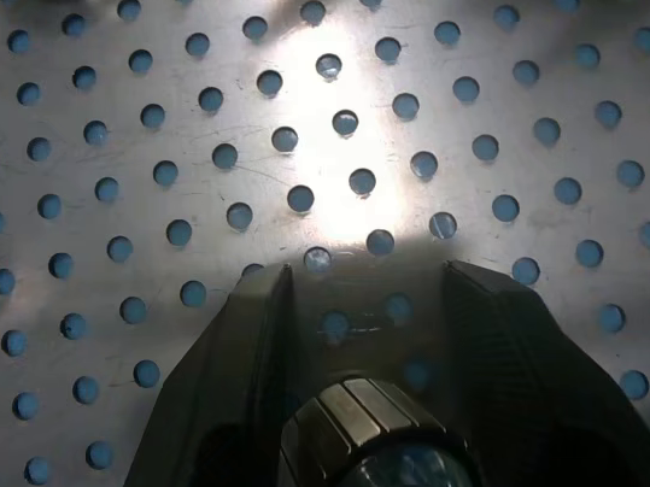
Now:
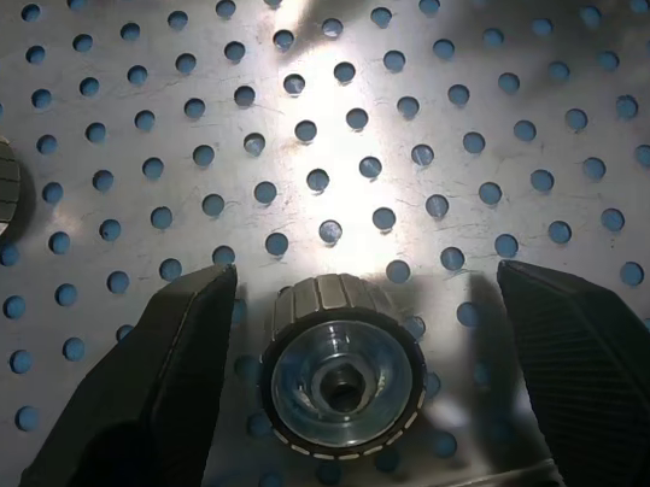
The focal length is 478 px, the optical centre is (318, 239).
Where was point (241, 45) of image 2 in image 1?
[218, 91]
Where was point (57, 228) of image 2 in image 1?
[10, 324]
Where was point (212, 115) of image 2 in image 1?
[187, 181]
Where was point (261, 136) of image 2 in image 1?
[246, 207]
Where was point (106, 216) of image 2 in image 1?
[68, 309]
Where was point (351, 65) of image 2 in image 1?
[353, 113]
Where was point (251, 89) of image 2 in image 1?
[232, 148]
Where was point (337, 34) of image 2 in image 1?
[334, 73]
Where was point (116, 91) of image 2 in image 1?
[71, 153]
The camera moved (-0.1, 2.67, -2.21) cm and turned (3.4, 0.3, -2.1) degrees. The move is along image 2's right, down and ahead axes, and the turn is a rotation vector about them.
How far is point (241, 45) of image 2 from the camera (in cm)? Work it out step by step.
Same point in image 1: (218, 91)
Lens distortion: small
With the camera's turn undone = (218, 91) rotated by (-3.4, -0.3, 2.1) degrees = (222, 118)
Parallax in y = 118 - 45 = 73 px
Pixels from centre = 118 - 239 = -121 px
Depth = (focal length * move down - pixels from centre * move ahead) / parallax = (478 * 2.67 - (-121) * (-2.21)) / 73 = (1276.26 - 267.41) / 73 = 1008.85 / 73 = 13.8 cm
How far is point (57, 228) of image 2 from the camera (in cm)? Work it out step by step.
Same point in image 1: (10, 324)
Lens distortion: small
With the camera's turn undone = (10, 324) rotated by (-3.4, -0.3, 2.1) degrees = (-1, 342)
Parallax in y = 342 - 228 = 114 px
Pixels from centre = 342 - 239 = 103 px
Depth = (focal length * move down - pixels from centre * move ahead) / parallax = (478 * 2.67 - 103 * (-2.21)) / 114 = (1276.26 - (-227.63)) / 114 = 1503.89 / 114 = 13.2 cm
